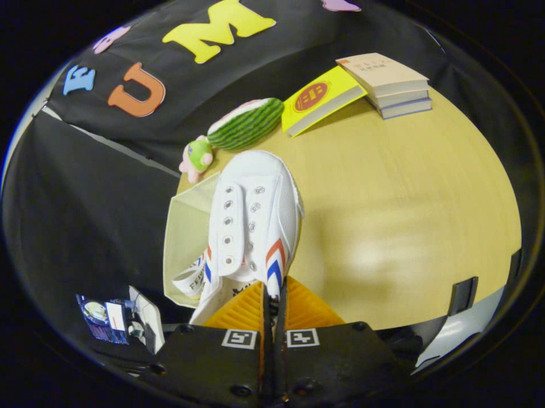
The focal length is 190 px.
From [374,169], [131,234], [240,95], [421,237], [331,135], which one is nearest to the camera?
[421,237]

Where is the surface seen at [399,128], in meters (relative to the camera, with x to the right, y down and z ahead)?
(0.131, -0.092, 0.145)

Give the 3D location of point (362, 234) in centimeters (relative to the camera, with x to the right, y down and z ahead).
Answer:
(7.4, 2.8, 13.8)

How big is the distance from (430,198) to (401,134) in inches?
3.22

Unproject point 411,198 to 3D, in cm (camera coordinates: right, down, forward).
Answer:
(11.4, -0.7, 12.2)

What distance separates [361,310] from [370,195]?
0.366 ft

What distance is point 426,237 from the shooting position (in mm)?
105

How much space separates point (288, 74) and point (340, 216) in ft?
1.060

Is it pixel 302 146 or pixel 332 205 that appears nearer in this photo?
pixel 332 205

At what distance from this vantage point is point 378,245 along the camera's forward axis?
0.127 m

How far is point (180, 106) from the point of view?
335 millimetres

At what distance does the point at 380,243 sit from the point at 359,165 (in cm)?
8.6

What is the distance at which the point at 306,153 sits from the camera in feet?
0.669

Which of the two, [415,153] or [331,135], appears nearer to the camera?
[415,153]

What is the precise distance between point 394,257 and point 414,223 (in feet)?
0.114

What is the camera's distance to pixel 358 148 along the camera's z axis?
0.167m

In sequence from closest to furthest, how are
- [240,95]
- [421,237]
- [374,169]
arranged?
[421,237] → [374,169] → [240,95]

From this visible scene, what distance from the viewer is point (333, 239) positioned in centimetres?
15.1

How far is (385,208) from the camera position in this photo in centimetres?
13.4

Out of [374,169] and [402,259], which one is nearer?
[402,259]

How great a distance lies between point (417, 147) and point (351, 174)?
7.8cm

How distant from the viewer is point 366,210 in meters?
0.143

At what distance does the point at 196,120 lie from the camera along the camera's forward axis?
38.3cm
